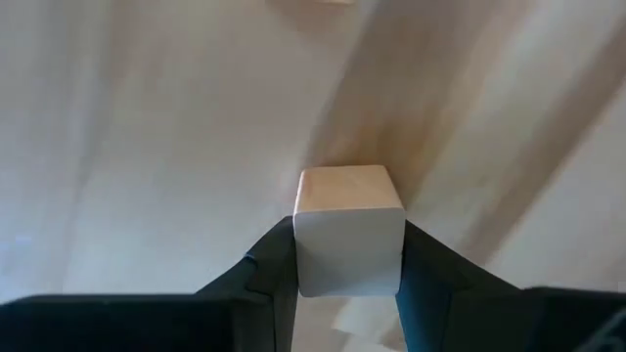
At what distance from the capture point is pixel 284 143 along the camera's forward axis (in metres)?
0.106

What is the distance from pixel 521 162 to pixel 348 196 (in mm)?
69

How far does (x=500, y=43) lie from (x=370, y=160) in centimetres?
5.4

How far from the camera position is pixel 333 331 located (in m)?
0.136

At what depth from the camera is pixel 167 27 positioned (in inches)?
3.66

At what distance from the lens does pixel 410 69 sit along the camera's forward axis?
0.328ft

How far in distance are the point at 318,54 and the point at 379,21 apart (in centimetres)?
2.1

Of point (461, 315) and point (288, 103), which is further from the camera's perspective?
point (288, 103)

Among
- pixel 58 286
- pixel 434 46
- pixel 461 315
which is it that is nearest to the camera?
pixel 461 315

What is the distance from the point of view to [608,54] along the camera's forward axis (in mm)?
100

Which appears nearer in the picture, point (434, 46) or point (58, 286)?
point (434, 46)

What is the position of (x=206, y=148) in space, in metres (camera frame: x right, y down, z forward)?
(-0.036, -0.010, 0.106)

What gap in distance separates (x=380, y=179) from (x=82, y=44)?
99mm

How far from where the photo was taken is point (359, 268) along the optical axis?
3.46 inches

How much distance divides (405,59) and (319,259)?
67mm

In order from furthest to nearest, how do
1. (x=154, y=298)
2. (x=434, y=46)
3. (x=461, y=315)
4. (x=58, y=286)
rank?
(x=58, y=286)
(x=434, y=46)
(x=461, y=315)
(x=154, y=298)

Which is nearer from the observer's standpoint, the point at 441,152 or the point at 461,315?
the point at 461,315

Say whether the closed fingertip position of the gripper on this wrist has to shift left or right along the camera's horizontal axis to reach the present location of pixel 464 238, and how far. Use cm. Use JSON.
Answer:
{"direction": "right", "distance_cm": 4.7}

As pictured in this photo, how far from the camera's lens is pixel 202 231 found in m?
0.116

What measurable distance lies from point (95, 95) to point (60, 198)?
0.132 feet

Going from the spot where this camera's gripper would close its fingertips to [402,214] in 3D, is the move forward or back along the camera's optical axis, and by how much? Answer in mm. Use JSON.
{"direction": "back", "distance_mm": 27}

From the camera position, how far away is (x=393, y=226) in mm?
83

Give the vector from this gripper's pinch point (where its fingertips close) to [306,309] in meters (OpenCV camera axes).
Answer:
(-0.014, 0.035, 0.021)

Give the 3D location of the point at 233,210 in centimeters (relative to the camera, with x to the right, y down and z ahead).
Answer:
(-3.0, 1.1, 11.4)

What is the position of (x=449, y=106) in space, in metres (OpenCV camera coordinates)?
(0.044, -0.024, 0.104)

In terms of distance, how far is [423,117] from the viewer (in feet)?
0.346

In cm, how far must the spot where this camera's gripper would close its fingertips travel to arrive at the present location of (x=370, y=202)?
2.8
